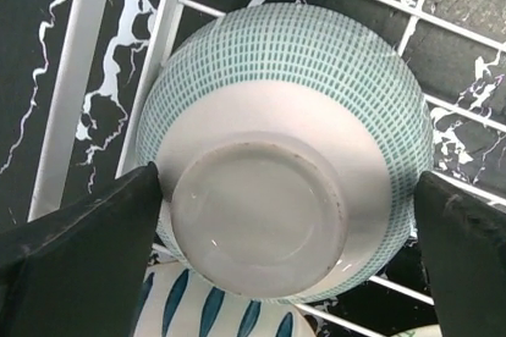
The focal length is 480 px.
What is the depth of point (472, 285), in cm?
10.1
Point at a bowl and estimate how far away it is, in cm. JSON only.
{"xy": [284, 130], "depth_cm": 12.8}
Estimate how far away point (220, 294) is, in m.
0.186
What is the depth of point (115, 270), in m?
0.114
